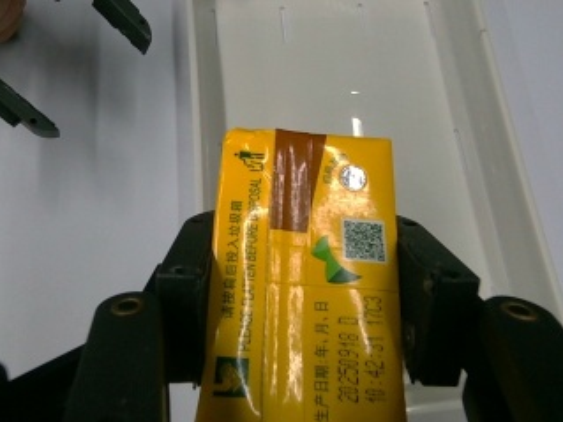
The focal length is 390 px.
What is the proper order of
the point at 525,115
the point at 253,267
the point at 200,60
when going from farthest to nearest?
the point at 525,115 > the point at 200,60 > the point at 253,267

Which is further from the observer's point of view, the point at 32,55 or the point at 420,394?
the point at 32,55

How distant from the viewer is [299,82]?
0.973 feet

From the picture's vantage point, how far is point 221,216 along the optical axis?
0.291 ft

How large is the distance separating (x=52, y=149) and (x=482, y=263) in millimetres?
312

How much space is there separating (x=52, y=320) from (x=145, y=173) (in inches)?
4.44

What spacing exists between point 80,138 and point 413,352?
27.1 centimetres

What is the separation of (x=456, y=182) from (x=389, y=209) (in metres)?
0.22

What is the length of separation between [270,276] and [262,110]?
0.22 metres

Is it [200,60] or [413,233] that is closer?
[413,233]

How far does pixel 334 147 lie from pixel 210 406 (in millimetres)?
64

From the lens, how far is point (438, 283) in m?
0.07

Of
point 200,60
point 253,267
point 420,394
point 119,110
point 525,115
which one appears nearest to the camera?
point 253,267

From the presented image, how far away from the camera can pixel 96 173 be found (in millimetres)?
265

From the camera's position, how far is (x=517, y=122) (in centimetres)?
30.3

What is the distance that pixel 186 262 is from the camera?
0.248 feet

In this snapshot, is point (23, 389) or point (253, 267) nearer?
point (23, 389)

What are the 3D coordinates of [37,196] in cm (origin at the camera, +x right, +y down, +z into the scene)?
(-16.9, -1.0, 25.7)

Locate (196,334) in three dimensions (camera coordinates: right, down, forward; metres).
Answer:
(-0.017, 0.024, 0.074)

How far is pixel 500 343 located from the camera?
63 millimetres

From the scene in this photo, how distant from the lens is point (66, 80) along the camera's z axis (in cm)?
28.4

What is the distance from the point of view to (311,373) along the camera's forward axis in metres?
0.08

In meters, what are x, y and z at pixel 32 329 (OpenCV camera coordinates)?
(-0.157, 0.075, 0.232)
